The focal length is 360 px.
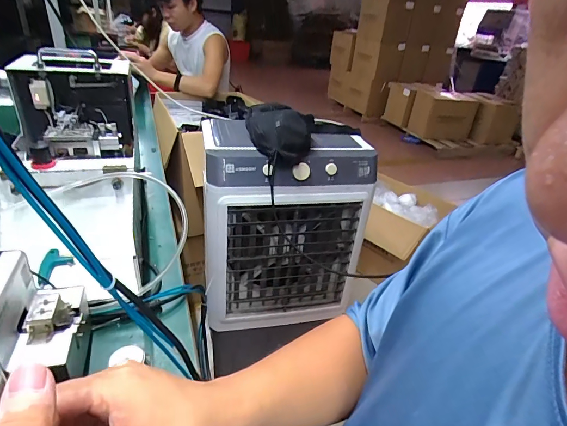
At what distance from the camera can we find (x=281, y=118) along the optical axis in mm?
773

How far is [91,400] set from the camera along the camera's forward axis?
0.808 feet

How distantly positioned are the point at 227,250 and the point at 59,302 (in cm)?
43.0

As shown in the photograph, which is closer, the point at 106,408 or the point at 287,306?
the point at 106,408

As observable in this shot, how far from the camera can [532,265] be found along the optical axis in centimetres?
22.4

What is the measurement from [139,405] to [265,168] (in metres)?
0.57

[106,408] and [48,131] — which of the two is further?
[48,131]

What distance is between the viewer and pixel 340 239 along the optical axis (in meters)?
0.91

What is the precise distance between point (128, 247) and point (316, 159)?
16.84 inches

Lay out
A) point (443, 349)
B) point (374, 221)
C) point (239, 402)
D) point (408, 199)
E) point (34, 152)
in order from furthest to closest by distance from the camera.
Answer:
point (408, 199), point (374, 221), point (34, 152), point (239, 402), point (443, 349)

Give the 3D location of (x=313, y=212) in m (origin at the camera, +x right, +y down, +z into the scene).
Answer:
(0.072, -0.002, 0.852)

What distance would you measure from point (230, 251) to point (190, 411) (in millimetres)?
598

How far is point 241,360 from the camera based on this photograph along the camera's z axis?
1001 mm

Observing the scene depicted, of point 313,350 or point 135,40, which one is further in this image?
point 135,40

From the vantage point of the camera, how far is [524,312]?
0.682ft

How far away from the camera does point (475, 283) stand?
252 millimetres

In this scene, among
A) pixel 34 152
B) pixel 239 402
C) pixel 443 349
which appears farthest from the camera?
pixel 34 152

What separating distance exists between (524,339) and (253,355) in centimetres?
89.8

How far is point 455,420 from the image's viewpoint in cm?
20.8

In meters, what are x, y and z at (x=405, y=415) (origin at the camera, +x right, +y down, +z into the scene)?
(0.085, 0.141, 0.248)

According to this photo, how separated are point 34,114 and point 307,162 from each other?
0.55 m

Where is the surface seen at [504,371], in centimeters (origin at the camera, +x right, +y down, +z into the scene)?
(12.1, 8.7, 19.6)

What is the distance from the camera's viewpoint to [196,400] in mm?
279
